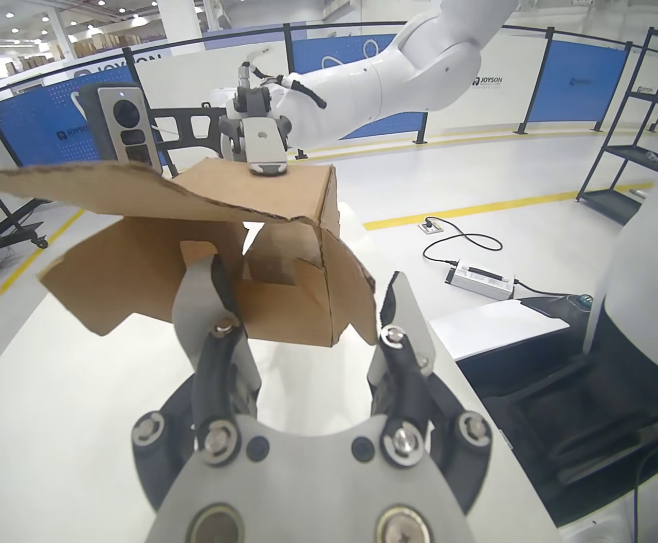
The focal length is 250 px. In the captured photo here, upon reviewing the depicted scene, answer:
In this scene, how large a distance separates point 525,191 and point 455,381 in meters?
2.32

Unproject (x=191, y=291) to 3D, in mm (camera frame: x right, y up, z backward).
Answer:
(-50, -6, -99)

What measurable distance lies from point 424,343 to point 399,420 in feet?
0.12

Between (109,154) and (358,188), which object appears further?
(358,188)

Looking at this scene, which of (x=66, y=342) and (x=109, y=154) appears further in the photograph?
(x=66, y=342)

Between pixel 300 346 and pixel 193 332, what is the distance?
22.9 cm

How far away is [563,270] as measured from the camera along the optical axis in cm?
119.7

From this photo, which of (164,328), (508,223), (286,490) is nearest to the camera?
(286,490)

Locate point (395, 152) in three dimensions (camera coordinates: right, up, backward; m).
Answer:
(0.928, 1.409, -2.776)

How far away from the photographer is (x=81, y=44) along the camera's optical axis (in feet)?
9.24

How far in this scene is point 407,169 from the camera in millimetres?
2388

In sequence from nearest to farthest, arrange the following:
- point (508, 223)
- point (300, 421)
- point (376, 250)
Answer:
1. point (300, 421)
2. point (376, 250)
3. point (508, 223)

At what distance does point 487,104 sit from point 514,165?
1.18 metres

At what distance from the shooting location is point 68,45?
2675 mm

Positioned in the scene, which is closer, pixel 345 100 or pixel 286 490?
pixel 286 490

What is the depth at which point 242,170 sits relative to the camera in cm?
13.5

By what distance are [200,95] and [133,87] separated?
112.14 inches

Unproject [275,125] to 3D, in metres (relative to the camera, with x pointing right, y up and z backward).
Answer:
(-0.023, 0.092, -0.147)

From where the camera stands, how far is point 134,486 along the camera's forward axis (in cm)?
20.0

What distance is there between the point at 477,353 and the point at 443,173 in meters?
2.18

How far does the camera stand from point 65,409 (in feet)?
0.82

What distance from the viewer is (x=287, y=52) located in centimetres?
217.2

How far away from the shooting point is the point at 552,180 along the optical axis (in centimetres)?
193.4
